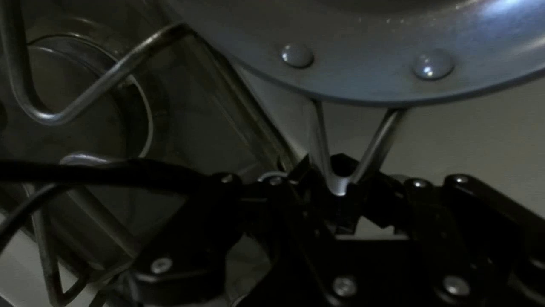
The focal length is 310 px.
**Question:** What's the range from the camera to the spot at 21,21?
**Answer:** Looking through the camera, the spot at 21,21 is about 5.5 inches away.

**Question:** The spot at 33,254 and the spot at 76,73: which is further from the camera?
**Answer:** Comparing how far the spot at 33,254 and the spot at 76,73 are from the camera, the farther is the spot at 33,254.

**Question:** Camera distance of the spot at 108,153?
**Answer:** From where the picture was taken, the spot at 108,153 is about 7.5 inches away.

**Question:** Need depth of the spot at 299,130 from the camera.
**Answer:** The z-distance from the camera to the spot at 299,130 is 7.0 inches.

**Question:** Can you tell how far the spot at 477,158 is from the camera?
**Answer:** Looking through the camera, the spot at 477,158 is about 6.8 inches away.

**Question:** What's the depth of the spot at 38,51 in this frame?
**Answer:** From where the picture was taken, the spot at 38,51 is about 6.7 inches away.

